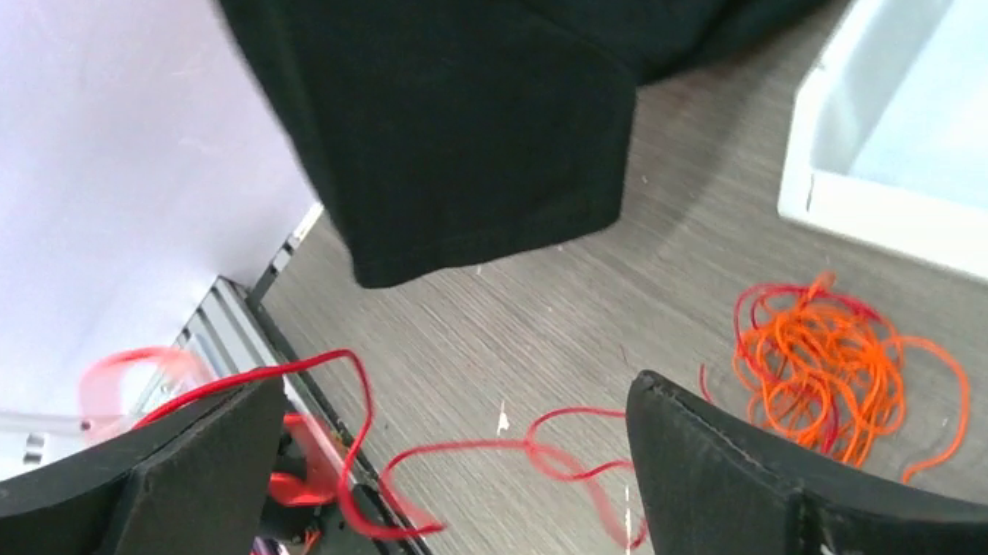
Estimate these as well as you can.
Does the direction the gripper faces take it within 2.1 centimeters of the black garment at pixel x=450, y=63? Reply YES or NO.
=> YES
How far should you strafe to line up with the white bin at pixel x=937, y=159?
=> 24.8 centimeters to the right
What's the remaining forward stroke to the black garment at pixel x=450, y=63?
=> 16.3 centimeters
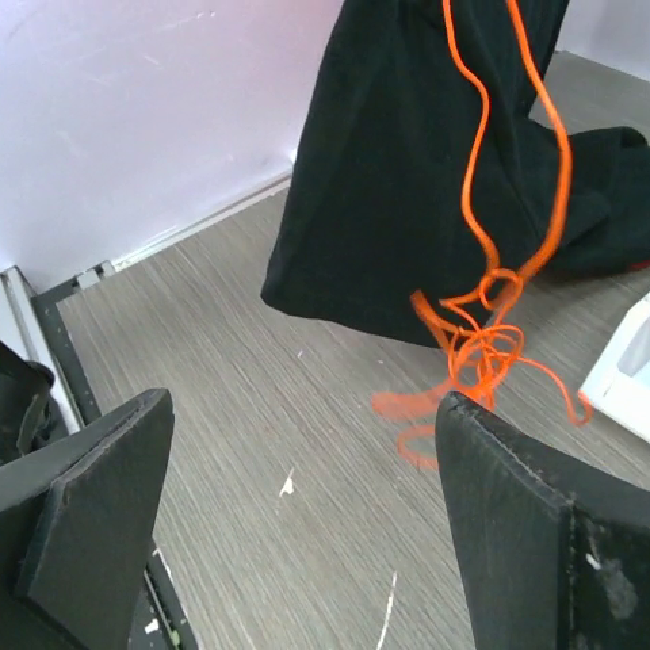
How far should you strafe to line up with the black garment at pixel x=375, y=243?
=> 3.9 centimeters to the right
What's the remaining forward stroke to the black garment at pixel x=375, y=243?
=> 16.0 centimeters
